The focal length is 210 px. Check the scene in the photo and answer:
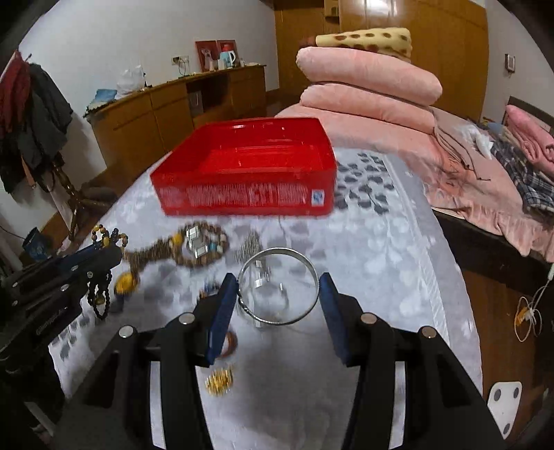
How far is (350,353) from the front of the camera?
6.0 centimetres

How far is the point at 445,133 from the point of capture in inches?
24.56

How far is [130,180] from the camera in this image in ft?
4.300

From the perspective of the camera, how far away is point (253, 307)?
18.6 centimetres

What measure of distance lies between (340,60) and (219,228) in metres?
0.857

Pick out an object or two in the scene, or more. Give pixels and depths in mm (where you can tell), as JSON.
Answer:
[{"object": "reddish ring", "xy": [230, 341]}, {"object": "pale patterned cloth", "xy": [398, 277], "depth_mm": 196}, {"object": "brown bead string", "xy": [180, 255]}, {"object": "silver bangle", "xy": [279, 287]}, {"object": "open red box", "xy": [242, 193], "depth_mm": 251}]

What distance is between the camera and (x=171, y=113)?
1410mm

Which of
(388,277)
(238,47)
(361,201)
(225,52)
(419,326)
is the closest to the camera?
(419,326)

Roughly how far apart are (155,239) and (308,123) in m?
0.346

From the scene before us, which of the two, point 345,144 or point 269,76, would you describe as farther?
point 269,76

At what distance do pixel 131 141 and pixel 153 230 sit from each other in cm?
143.7

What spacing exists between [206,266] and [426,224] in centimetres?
29.3

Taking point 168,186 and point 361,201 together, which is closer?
point 168,186

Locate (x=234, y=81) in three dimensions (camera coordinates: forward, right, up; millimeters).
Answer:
(1896, -471, 1595)

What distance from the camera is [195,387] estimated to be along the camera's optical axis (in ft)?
0.148

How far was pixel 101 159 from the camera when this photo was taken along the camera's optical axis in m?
1.327

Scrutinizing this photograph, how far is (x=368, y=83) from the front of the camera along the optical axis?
669mm

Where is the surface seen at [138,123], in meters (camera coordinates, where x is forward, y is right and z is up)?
(1.185, -1.032, 0.763)
